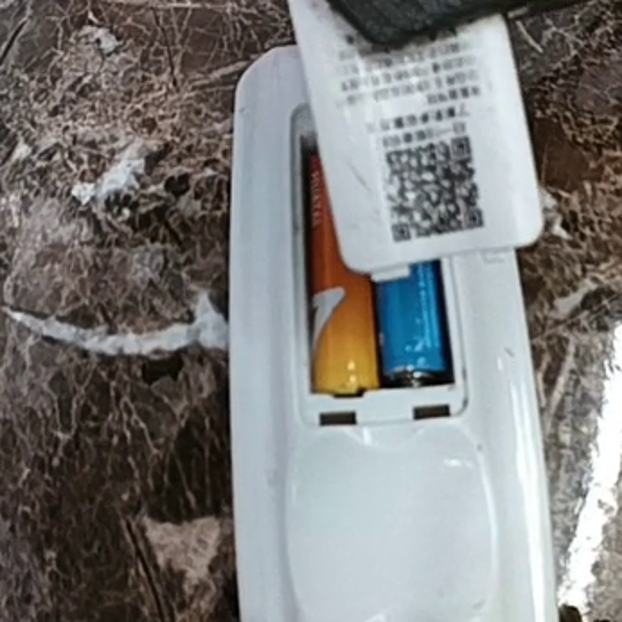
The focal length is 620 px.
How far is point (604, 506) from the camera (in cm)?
10.3
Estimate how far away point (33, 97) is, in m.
0.133
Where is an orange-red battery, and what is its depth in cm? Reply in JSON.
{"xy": [344, 337], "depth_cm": 9.3}
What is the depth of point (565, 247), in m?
0.118
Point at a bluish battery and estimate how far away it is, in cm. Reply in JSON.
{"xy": [412, 306], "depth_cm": 9.4}
